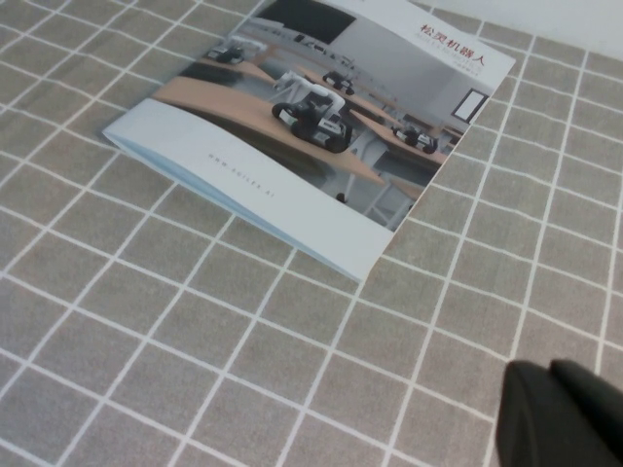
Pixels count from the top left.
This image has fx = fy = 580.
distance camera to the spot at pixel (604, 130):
0.48 m
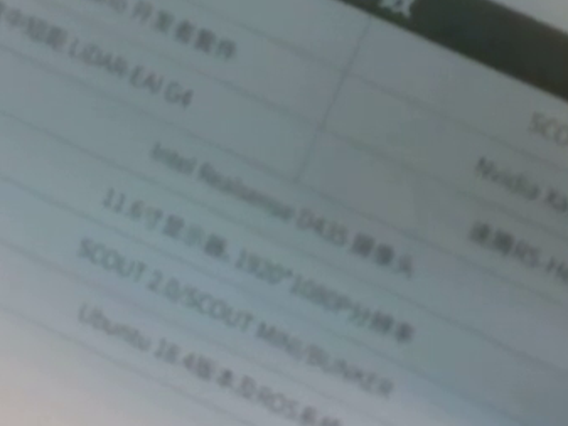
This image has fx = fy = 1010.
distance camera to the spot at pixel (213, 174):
0.13 m
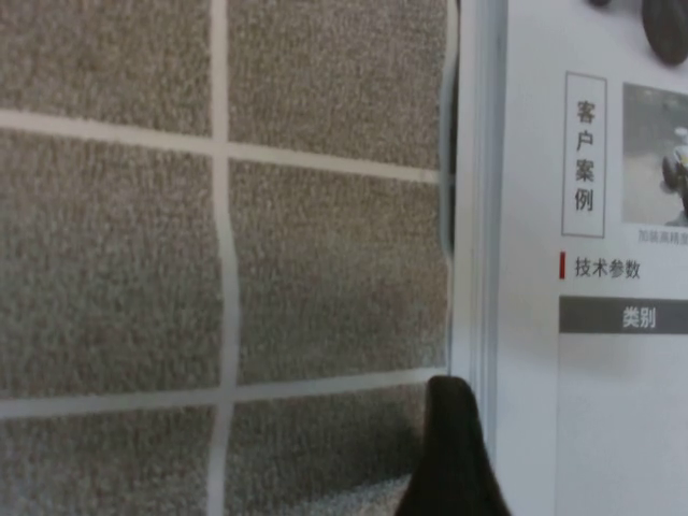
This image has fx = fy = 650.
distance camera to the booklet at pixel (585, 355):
0.14 m
